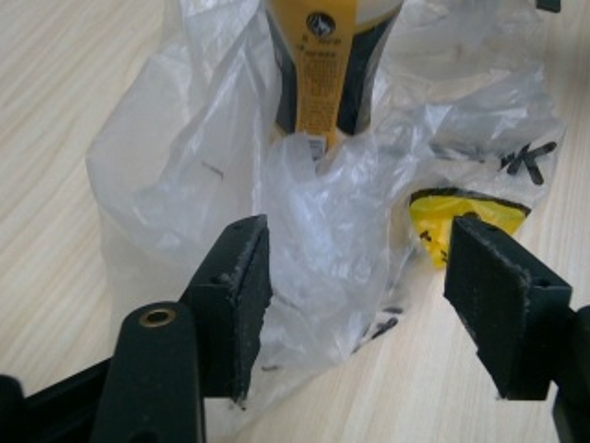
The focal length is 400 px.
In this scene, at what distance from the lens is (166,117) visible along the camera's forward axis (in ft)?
0.877

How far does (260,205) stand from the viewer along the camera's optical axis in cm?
16.7

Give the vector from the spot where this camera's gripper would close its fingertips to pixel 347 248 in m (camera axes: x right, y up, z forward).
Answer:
(0.005, -0.004, 0.058)

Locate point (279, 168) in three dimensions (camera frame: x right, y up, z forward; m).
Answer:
(-0.006, 0.022, 0.173)

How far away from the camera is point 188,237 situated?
16.4 centimetres

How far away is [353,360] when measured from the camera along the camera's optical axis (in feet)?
0.670

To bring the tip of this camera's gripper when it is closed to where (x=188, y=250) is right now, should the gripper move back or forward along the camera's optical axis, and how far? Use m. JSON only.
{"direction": "forward", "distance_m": 0.046}

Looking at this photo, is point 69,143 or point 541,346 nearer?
point 541,346

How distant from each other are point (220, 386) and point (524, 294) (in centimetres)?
5.8

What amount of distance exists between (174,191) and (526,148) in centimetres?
19.9

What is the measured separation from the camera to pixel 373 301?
0.184 metres

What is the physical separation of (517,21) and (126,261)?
0.330 m

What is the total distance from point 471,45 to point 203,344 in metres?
0.300

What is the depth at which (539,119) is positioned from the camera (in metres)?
0.228

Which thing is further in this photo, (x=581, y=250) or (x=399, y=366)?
(x=581, y=250)

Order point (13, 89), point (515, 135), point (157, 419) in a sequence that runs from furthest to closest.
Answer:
point (13, 89), point (515, 135), point (157, 419)

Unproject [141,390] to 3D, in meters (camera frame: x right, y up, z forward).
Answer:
(-0.020, -0.022, 0.055)

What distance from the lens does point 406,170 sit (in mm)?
184

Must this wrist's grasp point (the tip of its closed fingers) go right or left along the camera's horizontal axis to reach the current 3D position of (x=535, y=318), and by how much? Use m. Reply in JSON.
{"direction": "right", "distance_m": 0.025}

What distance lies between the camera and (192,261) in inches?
6.12

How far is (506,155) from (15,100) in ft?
1.051

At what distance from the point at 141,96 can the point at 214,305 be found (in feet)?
0.780

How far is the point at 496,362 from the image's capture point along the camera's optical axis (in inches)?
3.02

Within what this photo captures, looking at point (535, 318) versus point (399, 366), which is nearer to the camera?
point (535, 318)

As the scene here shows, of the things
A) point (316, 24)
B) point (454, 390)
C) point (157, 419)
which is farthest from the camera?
point (454, 390)

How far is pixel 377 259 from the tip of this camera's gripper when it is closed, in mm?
73

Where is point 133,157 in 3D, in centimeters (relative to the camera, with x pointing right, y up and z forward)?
(-9.8, 3.9, 25.2)
